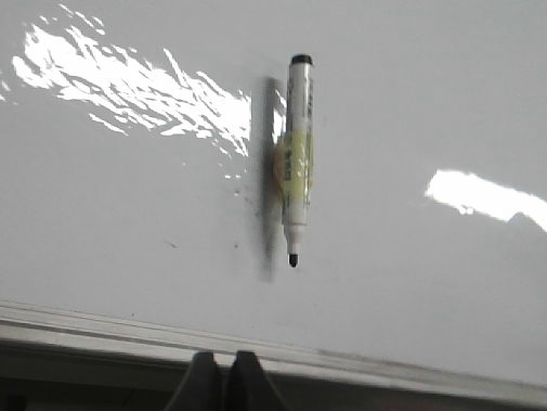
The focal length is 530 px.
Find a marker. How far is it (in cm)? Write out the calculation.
Location: (296, 183)
Edges: (292, 266), (303, 54)
Apparent size = √((303 − 292)² + (266 − 54)²) = 212 px
Real size ≈ 12.8 cm
Depth = focal length × real size / apparent size = 530 × 12.8 / 212 = 32.0 cm
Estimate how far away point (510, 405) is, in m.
0.427
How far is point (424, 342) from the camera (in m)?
0.387
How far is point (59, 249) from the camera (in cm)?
26.6
